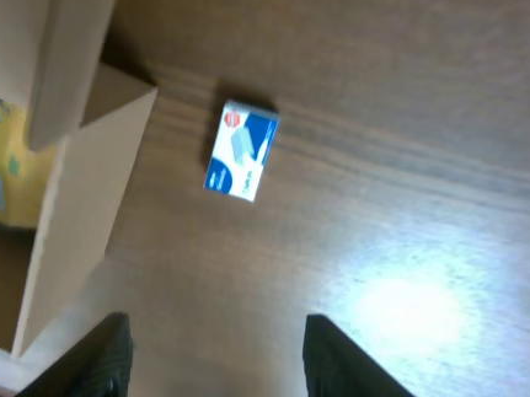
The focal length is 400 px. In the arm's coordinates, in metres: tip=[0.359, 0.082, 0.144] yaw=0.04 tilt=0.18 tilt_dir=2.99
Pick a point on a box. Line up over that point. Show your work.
Box: at (249, 123)
Spot straight below the gripper: (265, 151)
Gap right in the picture ≈ -0.009 m
Gap up in the picture ≈ 0.015 m
Picture right, in the arm's axes = (cos(yaw), sin(yaw)) = (cos(0.04), sin(0.04)) = (0.999, 0.040)
Picture up, in the arm's axes = (-sin(yaw), cos(yaw)) = (-0.040, 0.999)
Move = gap right · picture right + gap up · picture up = -0.009 · (0.999, 0.040) + 0.015 · (-0.040, 0.999) = (-0.010, 0.015) m
New position = tip + move = (0.359, 0.082) + (-0.010, 0.015) = (0.349, 0.097) m
Distance to move = √((-0.010)² + 0.015²) = 0.018 m
Lined up to begin with (within 0.02 m)? 0.018 < 0.02, so yes
